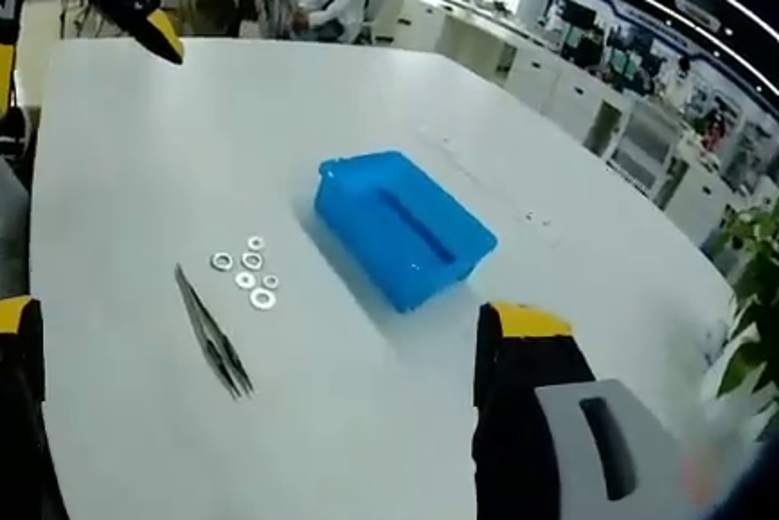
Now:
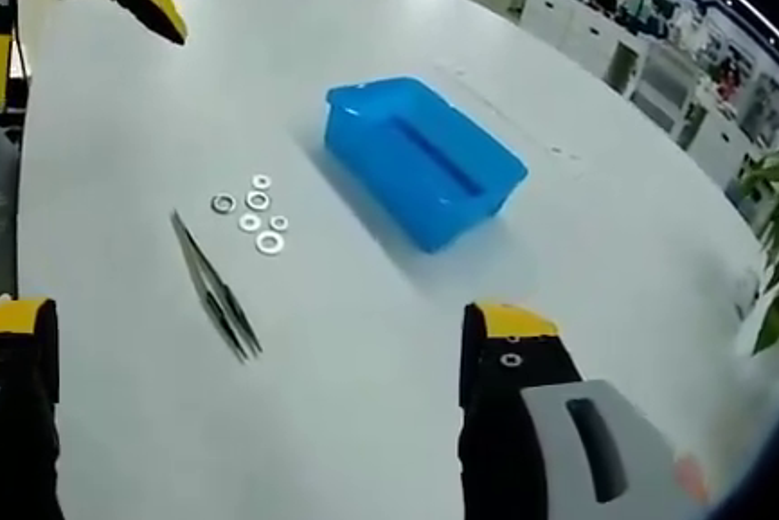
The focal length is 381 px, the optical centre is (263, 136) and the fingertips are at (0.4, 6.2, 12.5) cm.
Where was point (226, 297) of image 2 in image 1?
[224, 346]
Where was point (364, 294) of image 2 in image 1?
[345, 348]
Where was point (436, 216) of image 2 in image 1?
[410, 281]
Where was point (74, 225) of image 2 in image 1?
[83, 272]
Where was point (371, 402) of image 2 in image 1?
[351, 441]
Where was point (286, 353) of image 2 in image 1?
[278, 397]
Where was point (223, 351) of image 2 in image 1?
[221, 393]
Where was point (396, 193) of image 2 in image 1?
[377, 259]
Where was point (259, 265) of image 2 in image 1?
[254, 319]
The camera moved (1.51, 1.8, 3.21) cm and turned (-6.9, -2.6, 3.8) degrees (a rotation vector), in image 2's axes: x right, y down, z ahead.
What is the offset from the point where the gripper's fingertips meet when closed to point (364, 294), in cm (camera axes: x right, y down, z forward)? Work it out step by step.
Match in image 1: (345, 348)
Lens distortion: too large to triangulate
Estimated depth ≈ 23.5 cm
Right of the camera ≈ 6.8 cm
Down from the camera ≈ 10.6 cm
From the fingertips = (right, down, depth) - fingertips = (6.8, 10.6, 23.5) - (0.4, 6.2, 12.5) = (6.4, 4.4, 11.0) cm
Between the fingers? no
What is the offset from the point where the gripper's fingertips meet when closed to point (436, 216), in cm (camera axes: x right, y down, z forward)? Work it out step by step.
Match in image 1: (410, 281)
Lens distortion: too large to triangulate
Estimated depth ≈ 25.0 cm
Right of the camera ≈ 12.4 cm
Down from the camera ≈ 5.8 cm
From the fingertips = (right, down, depth) - fingertips = (12.4, 5.8, 25.0) - (0.4, 6.2, 12.5) = (12.0, -0.4, 12.5) cm
Between the fingers? no
